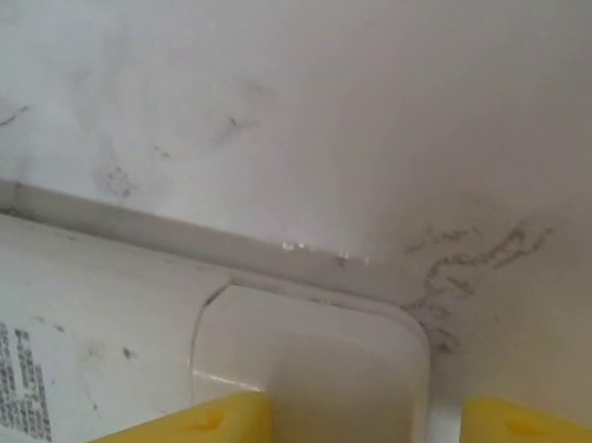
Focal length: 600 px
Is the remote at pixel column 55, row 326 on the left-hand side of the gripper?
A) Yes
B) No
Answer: A)
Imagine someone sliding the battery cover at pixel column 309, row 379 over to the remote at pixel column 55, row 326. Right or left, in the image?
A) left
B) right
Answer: A)
